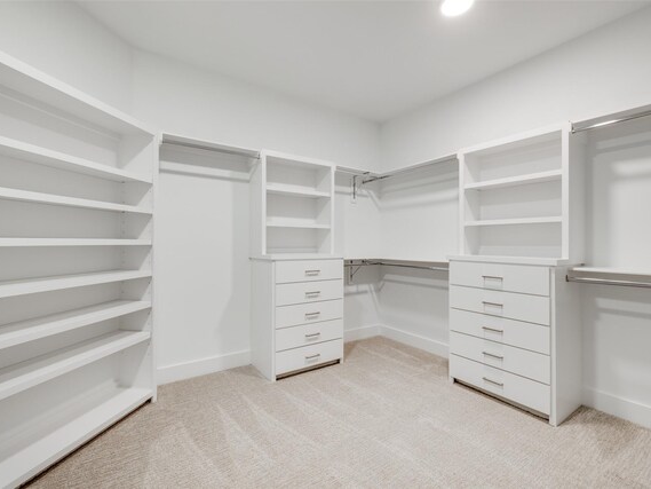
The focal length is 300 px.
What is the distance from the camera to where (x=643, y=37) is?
184cm

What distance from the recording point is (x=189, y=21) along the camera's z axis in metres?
1.96

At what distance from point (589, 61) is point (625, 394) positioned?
215 cm

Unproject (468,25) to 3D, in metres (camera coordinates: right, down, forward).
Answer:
(0.94, -1.43, 2.00)

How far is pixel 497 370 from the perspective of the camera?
2.07m

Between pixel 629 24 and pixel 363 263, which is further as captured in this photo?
pixel 363 263

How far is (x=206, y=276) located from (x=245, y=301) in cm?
42

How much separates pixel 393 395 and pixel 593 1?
274 centimetres

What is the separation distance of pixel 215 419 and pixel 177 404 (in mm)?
354

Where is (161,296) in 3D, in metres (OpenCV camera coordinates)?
(-1.27, 0.40, 2.33)

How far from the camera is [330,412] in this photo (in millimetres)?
1921

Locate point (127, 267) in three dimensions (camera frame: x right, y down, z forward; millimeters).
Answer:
(-1351, 156, 2045)

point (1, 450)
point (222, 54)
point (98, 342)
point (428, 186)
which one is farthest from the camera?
point (428, 186)

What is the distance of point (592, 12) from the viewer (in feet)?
6.15

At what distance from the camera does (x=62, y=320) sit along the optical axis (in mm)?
1557

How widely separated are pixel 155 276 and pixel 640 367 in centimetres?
308

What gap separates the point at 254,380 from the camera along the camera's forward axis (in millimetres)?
2377

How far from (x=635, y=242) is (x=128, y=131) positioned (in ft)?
10.6

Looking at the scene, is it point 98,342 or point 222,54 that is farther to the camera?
point 222,54

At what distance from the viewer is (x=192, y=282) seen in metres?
2.46

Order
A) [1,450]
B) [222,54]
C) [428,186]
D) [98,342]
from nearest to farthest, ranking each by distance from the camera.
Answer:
[1,450]
[98,342]
[222,54]
[428,186]

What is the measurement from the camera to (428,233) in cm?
310

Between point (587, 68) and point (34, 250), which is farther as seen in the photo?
point (587, 68)
